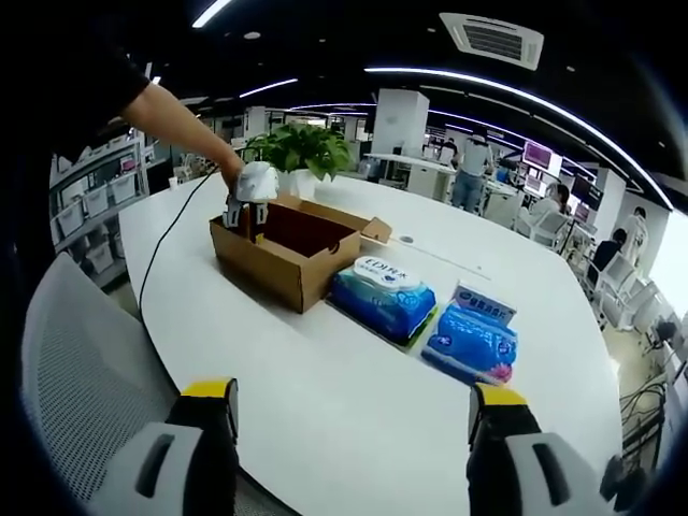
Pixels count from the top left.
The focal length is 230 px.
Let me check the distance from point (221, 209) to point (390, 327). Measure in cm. 75.2 centimetres
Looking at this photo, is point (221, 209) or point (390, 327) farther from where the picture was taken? point (221, 209)
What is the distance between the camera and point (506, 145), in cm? 433.0 centimetres
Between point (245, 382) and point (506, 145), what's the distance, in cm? 701.0 centimetres
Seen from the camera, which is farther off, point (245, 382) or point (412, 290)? point (412, 290)
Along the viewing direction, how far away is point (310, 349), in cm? 29.2 centimetres
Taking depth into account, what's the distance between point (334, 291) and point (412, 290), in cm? 12.2 centimetres
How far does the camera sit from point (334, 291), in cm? 36.1 centimetres
